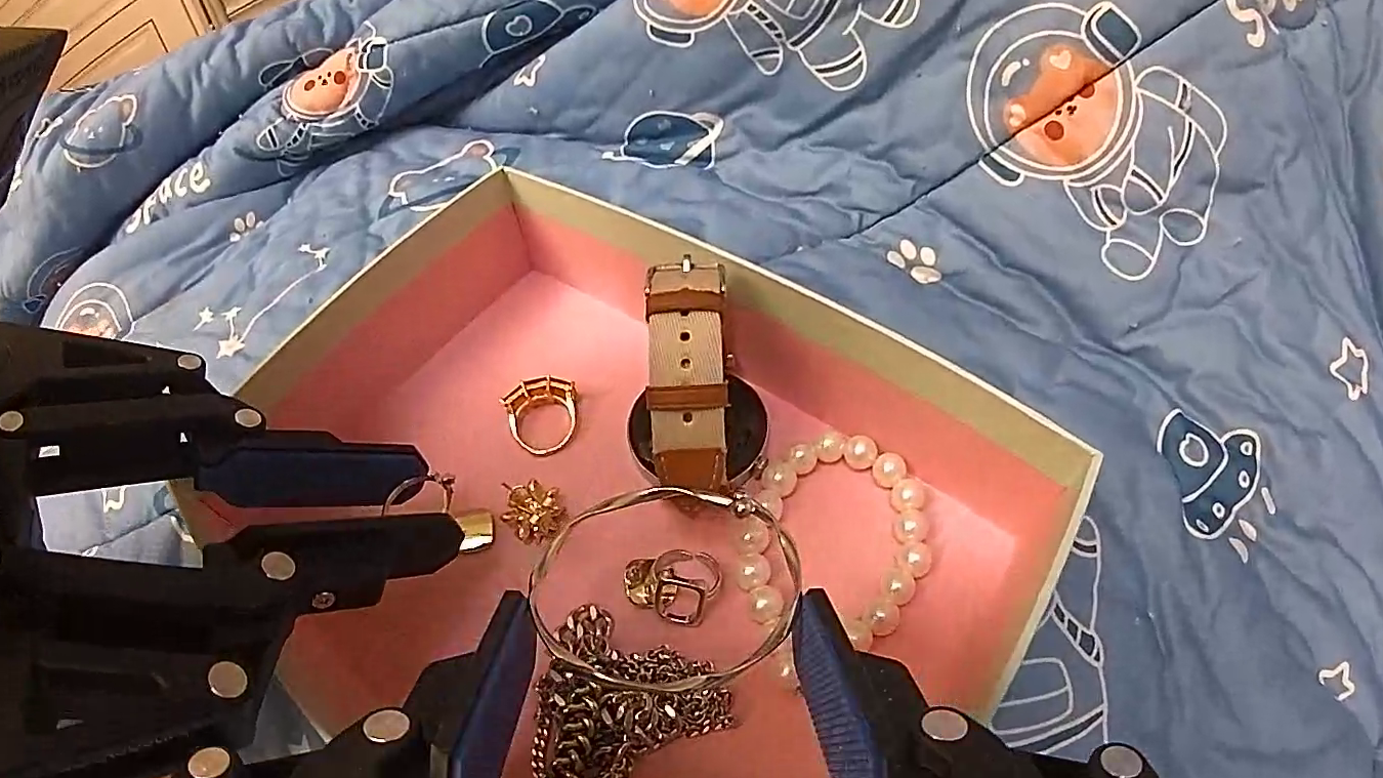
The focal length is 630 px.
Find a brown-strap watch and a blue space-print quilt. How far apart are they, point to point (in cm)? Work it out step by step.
Brown-strap watch: at (688, 392), depth ~ 13.5 cm
Blue space-print quilt: at (1098, 86), depth ~ 15.2 cm
Offset across the image ~ 18.2 cm
Depth offset = 15.2 - 13.5 = 1.7 cm
Distance = sqrt(offset across the image**2 + depth offset**2) = sqrt(18.2**2 + 1.7**2) = 18.3 cm
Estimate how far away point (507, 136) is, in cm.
27.4
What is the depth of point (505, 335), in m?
0.21
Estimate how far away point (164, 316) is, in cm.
23.5
